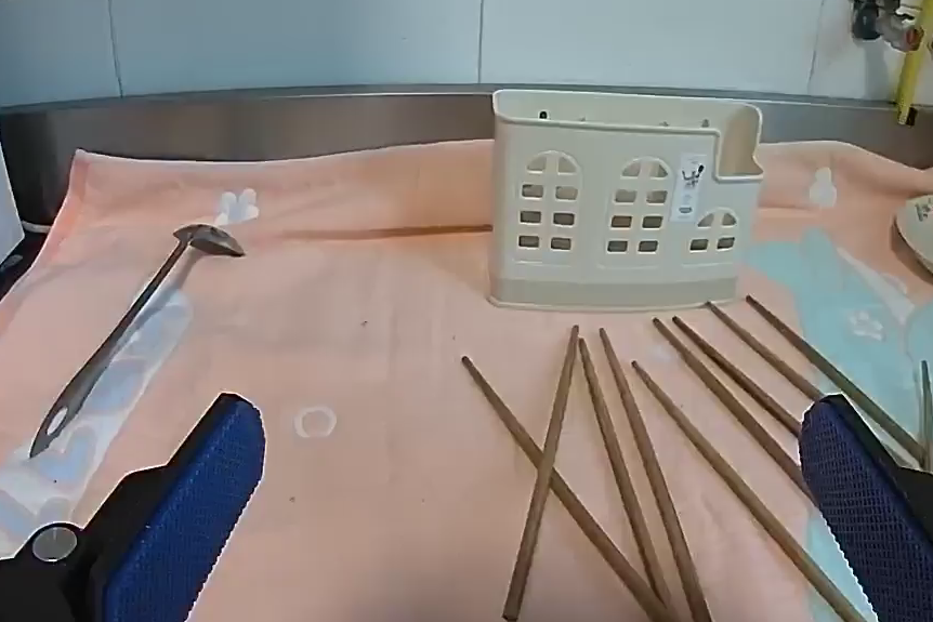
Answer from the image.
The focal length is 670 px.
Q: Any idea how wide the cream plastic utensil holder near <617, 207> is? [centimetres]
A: 18.8cm
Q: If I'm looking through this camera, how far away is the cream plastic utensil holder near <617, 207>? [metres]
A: 0.444m
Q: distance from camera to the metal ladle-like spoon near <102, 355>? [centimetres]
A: 36.0cm
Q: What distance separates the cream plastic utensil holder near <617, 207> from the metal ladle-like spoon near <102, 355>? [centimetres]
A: 35.8cm
